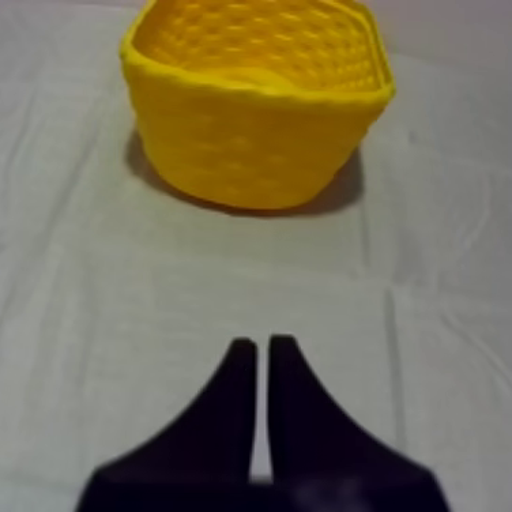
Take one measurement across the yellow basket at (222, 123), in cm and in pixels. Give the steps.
Real size ≈ 15.8 cm
Edges: (134, 104), (386, 104)
Apparent size = 386 - 134 = 252 px
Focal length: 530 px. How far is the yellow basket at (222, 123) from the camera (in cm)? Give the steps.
Distance = focal length × real size / apparent size = 530 × 15.8 / 252 = 33.2 cm
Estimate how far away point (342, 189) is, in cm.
41.3
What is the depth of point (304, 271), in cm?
34.9
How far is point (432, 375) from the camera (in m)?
0.314
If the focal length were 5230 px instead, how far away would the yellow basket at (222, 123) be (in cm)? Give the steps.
Distance = focal length × real size / apparent size = 5230 × 15.8 / 252 = 327.9 cm
